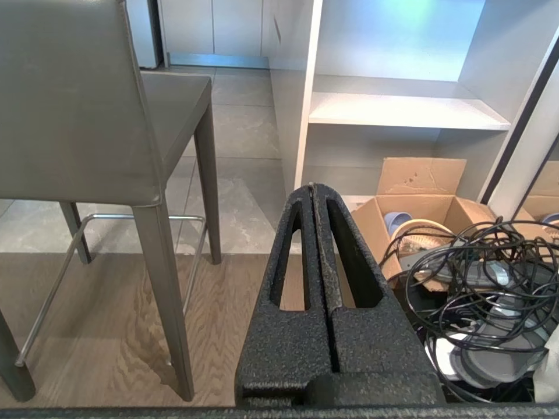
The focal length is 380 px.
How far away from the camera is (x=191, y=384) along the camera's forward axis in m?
0.791

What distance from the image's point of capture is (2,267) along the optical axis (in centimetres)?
109.5

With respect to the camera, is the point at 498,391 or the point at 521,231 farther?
the point at 521,231

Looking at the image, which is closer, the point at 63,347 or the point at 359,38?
the point at 63,347

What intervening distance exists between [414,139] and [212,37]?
1672mm

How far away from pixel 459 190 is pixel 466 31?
1.615 feet

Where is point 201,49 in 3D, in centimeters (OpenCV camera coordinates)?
(-51.3, -106.4, 250.5)

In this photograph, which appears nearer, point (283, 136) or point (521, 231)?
point (521, 231)

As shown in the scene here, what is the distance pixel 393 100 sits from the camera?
1075 mm

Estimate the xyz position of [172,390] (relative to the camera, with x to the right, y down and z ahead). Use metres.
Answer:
(-0.241, 0.408, 0.844)

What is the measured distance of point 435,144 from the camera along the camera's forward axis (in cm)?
138.1

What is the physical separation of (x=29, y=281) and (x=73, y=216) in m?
0.245

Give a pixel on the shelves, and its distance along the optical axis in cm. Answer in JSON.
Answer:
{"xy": [403, 107], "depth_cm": 103.1}

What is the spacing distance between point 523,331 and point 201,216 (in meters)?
0.942

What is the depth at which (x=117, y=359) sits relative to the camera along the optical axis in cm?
89.4

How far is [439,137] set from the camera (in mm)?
1357

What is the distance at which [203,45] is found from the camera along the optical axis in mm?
2489

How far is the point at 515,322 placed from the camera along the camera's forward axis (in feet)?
2.132
